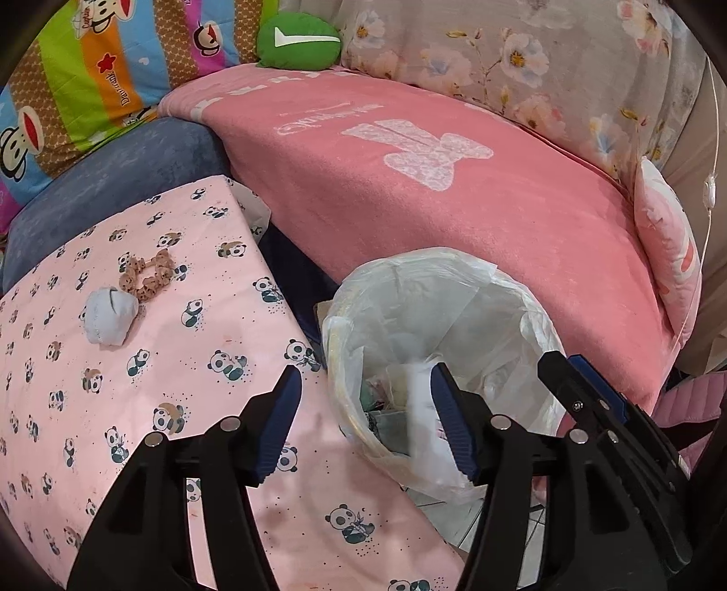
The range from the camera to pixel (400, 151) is 40.3 centimeters.
